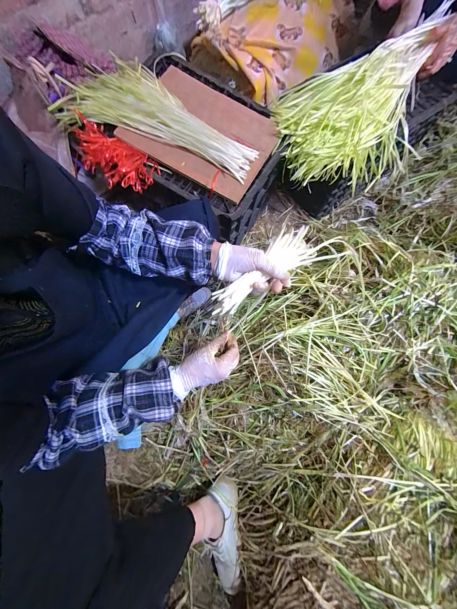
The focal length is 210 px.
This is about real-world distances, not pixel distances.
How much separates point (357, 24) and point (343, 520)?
168.8 centimetres

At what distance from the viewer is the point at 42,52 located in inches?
25.71

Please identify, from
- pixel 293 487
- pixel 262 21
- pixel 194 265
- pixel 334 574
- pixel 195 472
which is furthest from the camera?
pixel 262 21

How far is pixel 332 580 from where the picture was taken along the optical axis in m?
0.414

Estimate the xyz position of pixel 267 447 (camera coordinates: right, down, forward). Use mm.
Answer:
(101, 370, 538)

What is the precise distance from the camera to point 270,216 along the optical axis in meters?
0.867

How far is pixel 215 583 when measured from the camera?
1.952 ft

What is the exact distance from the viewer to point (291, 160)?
0.647m

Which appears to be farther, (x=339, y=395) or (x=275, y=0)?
(x=275, y=0)

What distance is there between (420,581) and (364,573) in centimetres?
11.6

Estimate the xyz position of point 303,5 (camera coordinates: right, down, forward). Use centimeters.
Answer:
(27.6, -109.9, 76.6)

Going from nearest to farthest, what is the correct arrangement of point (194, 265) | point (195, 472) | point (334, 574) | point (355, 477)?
1. point (194, 265)
2. point (334, 574)
3. point (355, 477)
4. point (195, 472)

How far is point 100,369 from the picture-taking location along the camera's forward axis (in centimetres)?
39.1

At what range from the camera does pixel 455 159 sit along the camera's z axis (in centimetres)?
79.1

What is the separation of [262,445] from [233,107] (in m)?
0.935

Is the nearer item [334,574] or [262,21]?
[334,574]

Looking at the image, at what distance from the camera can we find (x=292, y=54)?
2.589ft

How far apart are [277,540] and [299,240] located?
0.682m

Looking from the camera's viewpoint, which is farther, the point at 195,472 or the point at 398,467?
the point at 195,472

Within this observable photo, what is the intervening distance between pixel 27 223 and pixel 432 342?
0.785 meters

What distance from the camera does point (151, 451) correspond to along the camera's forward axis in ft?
2.173

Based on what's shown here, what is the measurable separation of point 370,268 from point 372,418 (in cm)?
41.6

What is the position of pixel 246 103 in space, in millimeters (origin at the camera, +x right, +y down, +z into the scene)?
(53, -590, 612)
